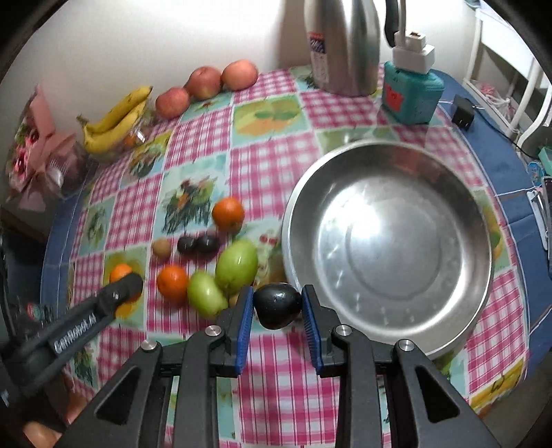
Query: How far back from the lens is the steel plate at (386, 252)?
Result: About 0.20 m
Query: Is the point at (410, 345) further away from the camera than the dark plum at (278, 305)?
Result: No
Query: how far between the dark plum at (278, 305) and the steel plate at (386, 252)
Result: About 0.14 m
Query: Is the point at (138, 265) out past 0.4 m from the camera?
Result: No
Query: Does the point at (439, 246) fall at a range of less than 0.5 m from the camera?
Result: Yes
